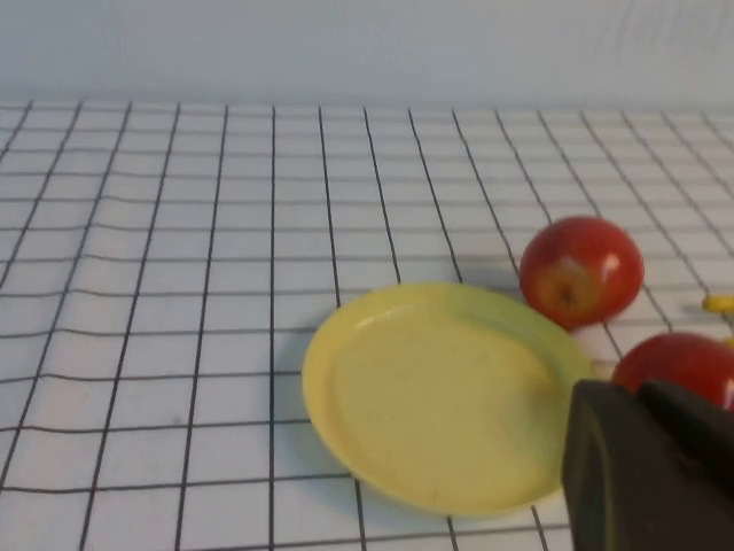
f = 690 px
Along the horizontal axis of the image, is the apple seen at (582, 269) left or right of the yellow plate seen at (437, 383)?
Answer:
right
Based on the image, is the apple less than 5.8 centimeters across?
Answer:
nope
Which way, up or down in the image, would the yellow plate seen at (437, 383) have to slide to end up at the apple?
Answer:
up
